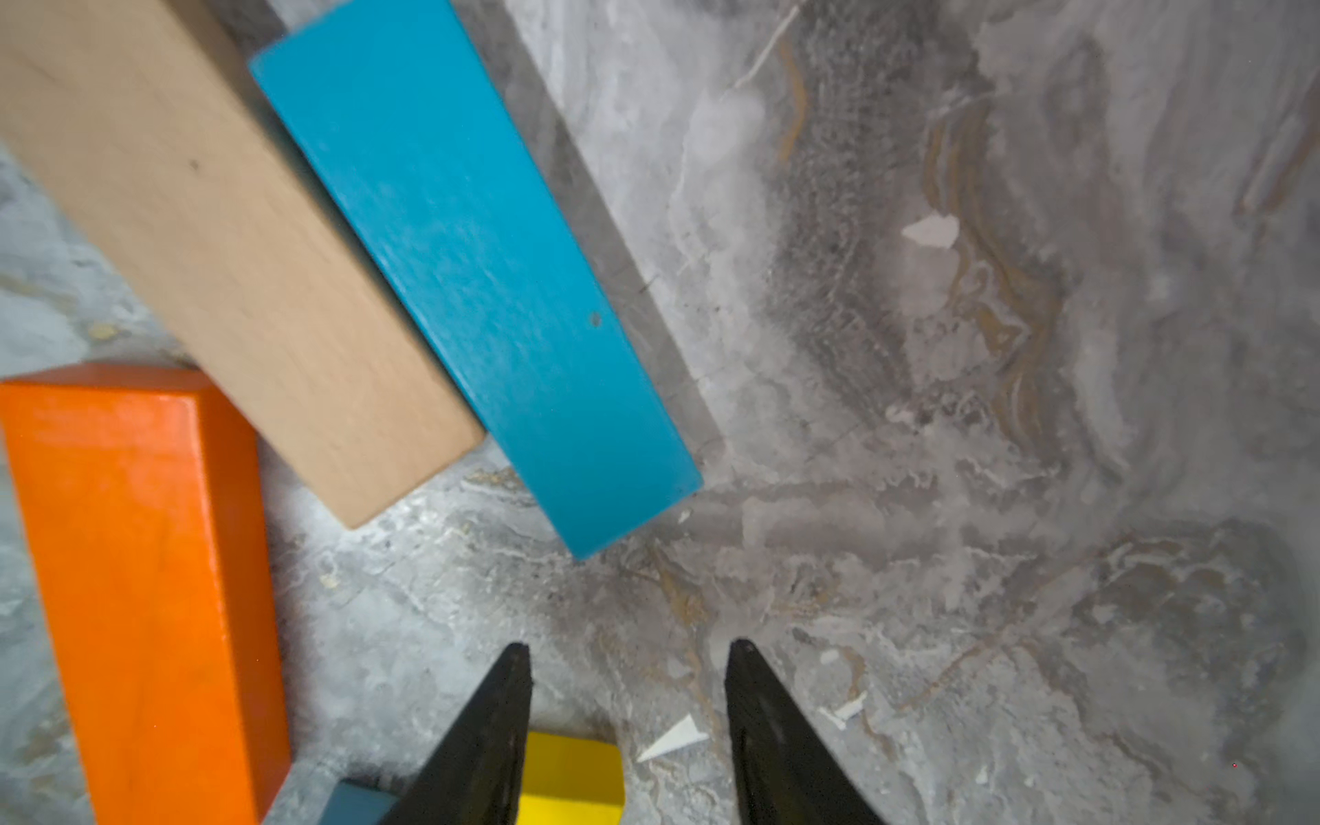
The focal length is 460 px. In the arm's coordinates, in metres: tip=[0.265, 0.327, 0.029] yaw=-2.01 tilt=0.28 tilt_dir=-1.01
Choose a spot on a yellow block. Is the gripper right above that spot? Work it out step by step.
Yellow block: pixel (570, 768)
Going straight down, the gripper lands at: (626, 617)
Gap right in the picture: about -0.013 m
Gap up in the picture: about -0.033 m
Picture right, in the arm's axes = (cos(yaw), sin(yaw)) = (cos(-2.01), sin(-2.01)) = (-0.425, -0.905)
Picture up, in the arm's axes = (-sin(yaw), cos(yaw)) = (0.905, -0.425)
Move = gap right * picture right + gap up * picture up = -0.013 * (-0.425, -0.905) + (-0.033) * (0.905, -0.425) = (-0.024, 0.026) m
New position = tip + move = (0.265, 0.327) + (-0.024, 0.026) = (0.241, 0.353) m
Distance to move = sqrt((-0.024)^2 + 0.026^2) = 0.035 m
Lined up (within 0.02 m)? 0.035 >= 0.02, so no
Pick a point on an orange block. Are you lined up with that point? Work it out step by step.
Orange block: pixel (130, 442)
Going straight down, the gripper lands at: (626, 617)
Gap right in the picture: about -0.082 m
Gap up in the picture: about 0.049 m
Picture right, in the arm's axes = (cos(yaw), sin(yaw)) = (cos(-2.01), sin(-2.01)) = (-0.425, -0.905)
Picture up, in the arm's axes = (-sin(yaw), cos(yaw)) = (0.905, -0.425)
Move = gap right * picture right + gap up * picture up = -0.082 * (-0.425, -0.905) + 0.049 * (0.905, -0.425) = (0.079, 0.053) m
New position = tip + move = (0.265, 0.327) + (0.079, 0.053) = (0.344, 0.380) m
Distance to move = sqrt(0.079^2 + 0.053^2) = 0.095 m
Lined up (within 0.02 m)? 0.095 >= 0.02, so no
